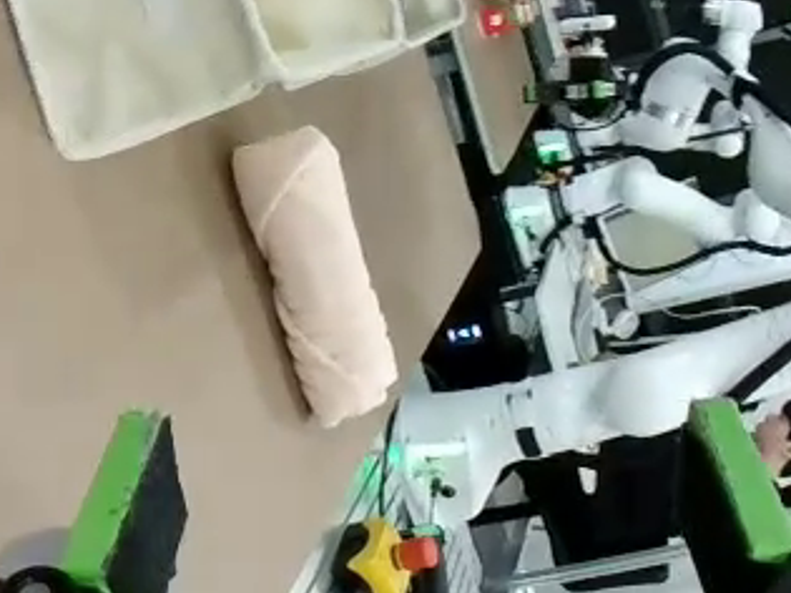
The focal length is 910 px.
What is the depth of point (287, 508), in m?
0.59
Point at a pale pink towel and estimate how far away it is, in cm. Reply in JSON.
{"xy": [287, 174], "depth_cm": 61.7}
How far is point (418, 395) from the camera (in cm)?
125.2
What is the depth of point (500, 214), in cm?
223.7
